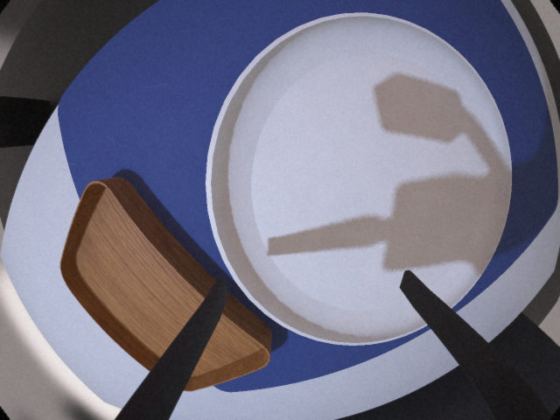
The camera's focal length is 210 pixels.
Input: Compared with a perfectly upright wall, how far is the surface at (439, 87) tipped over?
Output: 90°
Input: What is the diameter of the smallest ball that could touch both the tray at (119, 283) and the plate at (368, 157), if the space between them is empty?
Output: 2.2cm
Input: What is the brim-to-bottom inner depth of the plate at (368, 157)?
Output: 1.8cm
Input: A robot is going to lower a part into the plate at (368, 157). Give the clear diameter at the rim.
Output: 22.7cm
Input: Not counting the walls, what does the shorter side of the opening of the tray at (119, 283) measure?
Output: 15.2cm
